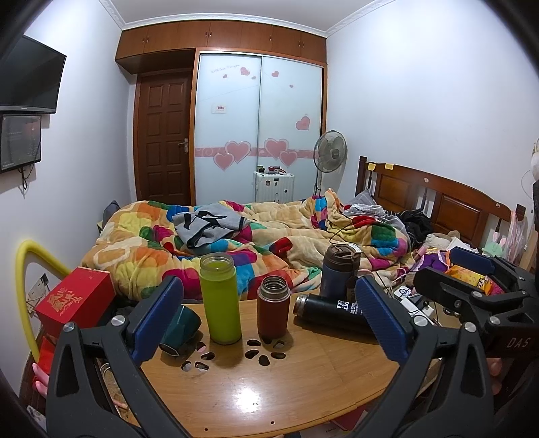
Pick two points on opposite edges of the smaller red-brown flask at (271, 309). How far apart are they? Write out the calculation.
Actual span ≈ 5.8 cm
Edge pixels: (256, 309), (289, 309)
Span in pixels = 289 - 256 = 33 px
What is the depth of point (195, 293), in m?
0.59
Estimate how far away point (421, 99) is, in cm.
98.0
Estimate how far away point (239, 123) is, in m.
2.07
